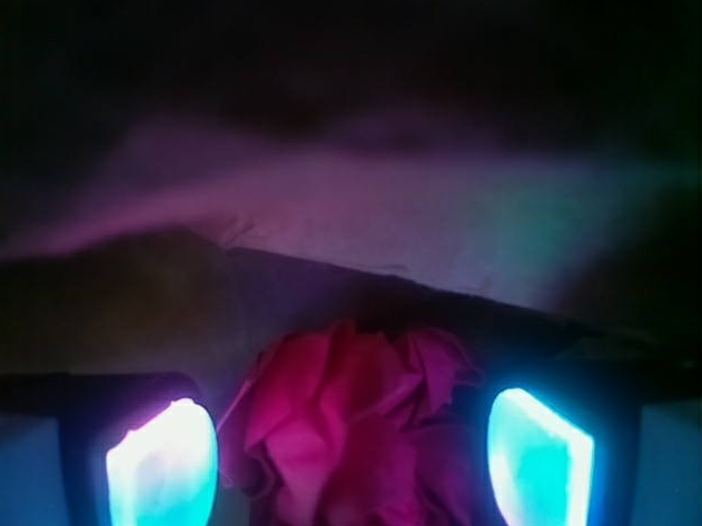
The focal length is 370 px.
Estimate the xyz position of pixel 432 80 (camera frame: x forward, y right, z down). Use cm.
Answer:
(11.8, 2.6, -5.9)

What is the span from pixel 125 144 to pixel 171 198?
0.025m

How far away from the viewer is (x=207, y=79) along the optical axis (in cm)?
11.7

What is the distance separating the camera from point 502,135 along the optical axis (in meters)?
0.117

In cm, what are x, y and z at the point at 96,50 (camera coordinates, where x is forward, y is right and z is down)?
(11.6, -8.8, -7.4)

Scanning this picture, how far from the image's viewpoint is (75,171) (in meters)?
0.116

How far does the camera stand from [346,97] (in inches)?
4.64

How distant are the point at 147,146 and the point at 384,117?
0.259ft

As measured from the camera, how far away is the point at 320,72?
0.386ft

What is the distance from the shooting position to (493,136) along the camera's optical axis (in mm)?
117

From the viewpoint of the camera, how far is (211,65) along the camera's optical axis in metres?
0.117

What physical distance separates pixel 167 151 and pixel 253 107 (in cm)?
3.2

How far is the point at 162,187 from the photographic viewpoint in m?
0.118

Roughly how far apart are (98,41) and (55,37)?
18 millimetres
